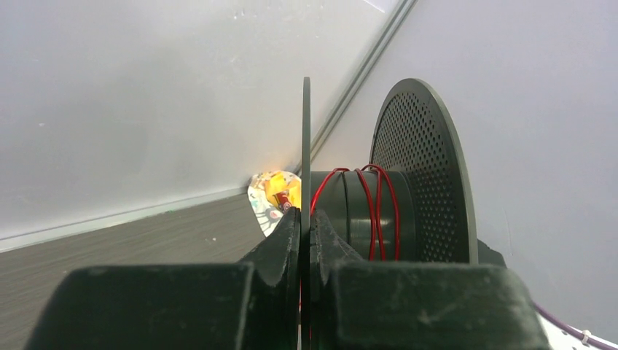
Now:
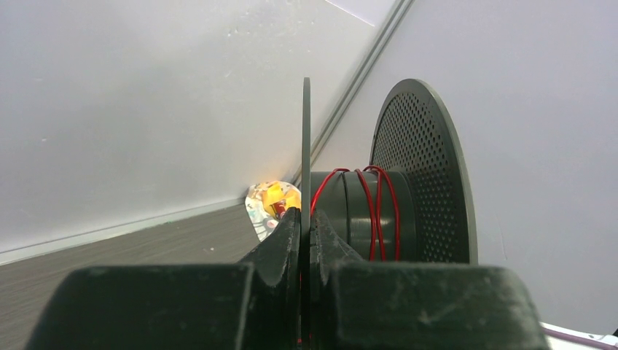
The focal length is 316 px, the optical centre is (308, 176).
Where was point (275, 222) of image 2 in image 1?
[278, 213]
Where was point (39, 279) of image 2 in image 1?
[38, 268]
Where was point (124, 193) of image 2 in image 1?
[125, 181]
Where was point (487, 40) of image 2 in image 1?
[502, 29]
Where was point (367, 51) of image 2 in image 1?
[376, 38]
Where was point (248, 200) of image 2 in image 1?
[251, 189]
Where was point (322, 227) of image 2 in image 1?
on the gripper
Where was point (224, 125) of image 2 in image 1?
[227, 112]
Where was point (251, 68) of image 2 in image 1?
[257, 54]
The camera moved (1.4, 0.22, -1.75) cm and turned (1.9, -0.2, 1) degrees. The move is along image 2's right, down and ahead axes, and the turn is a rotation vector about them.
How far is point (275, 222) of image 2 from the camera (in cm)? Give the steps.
In image 1: (278, 213)
Lens distortion: small
Corrected for the turn = (278, 213) rotated by (-1.9, 0.2, -1) degrees = (280, 224)
Disparity in x = 280 − 275 = 5 px, too small to triangulate
Depth by eye ≈ 88.4 cm
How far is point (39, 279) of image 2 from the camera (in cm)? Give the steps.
In image 1: (38, 268)
Lens distortion: small
Corrected for the turn = (38, 268) rotated by (-1.9, 0.2, -1) degrees = (39, 284)
Disparity in y = 284 − 279 = 5 px, too small to triangulate
Depth by eye ≈ 53.9 cm
